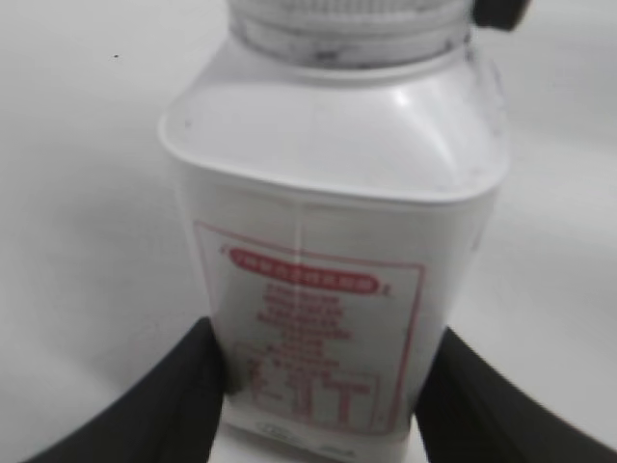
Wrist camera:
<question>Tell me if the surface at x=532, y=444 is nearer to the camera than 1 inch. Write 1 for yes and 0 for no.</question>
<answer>0</answer>
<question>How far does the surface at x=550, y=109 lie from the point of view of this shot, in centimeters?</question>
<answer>26.5</answer>
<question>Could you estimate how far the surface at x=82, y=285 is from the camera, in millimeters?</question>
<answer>162</answer>
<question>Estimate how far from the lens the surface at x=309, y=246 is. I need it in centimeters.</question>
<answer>8.0</answer>
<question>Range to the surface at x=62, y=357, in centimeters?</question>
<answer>14.1</answer>
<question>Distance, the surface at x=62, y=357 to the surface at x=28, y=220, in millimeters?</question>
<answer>67</answer>
